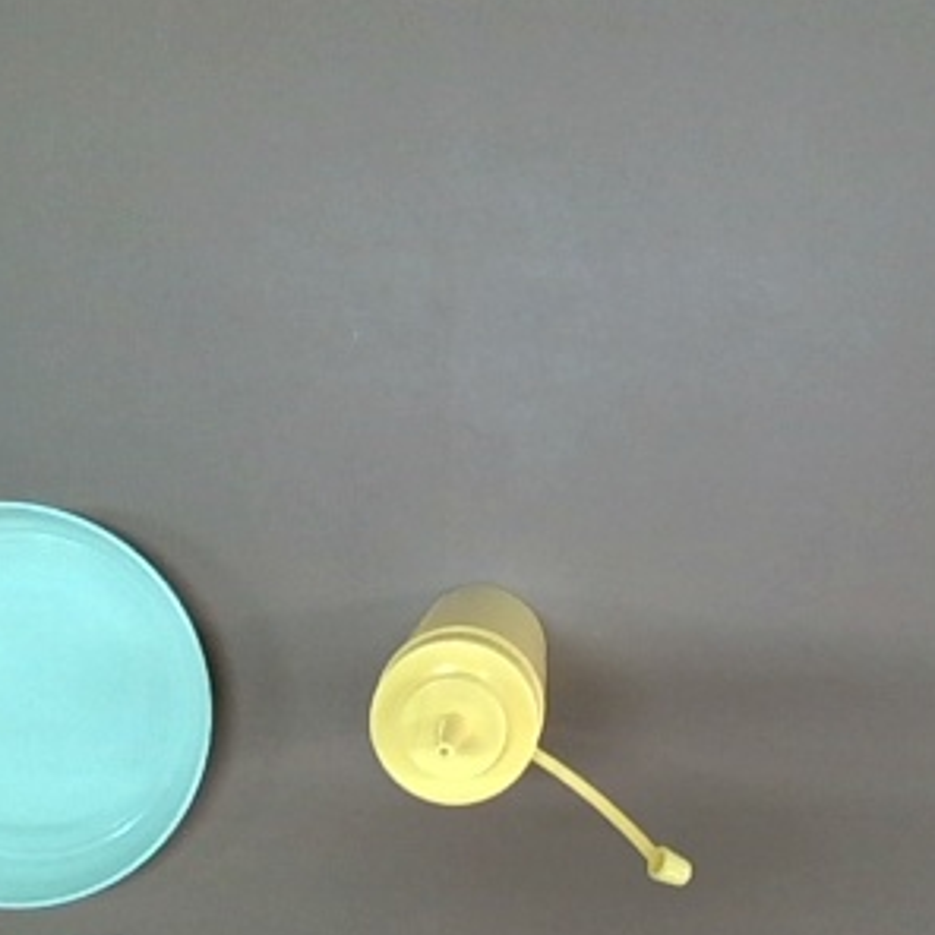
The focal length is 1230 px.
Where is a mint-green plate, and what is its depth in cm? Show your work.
Pixel: (7, 702)
Edge pixels: (6, 503), (6, 904)
Span in the image = 904 - 503 = 401 px
Physical span ≈ 19.6 cm
Distance = focal length · physical span / span in the image = 1230 · 19.6 / 401 = 60.1 cm
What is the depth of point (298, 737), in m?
0.607
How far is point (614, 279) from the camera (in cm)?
58.7
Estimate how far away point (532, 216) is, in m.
0.586
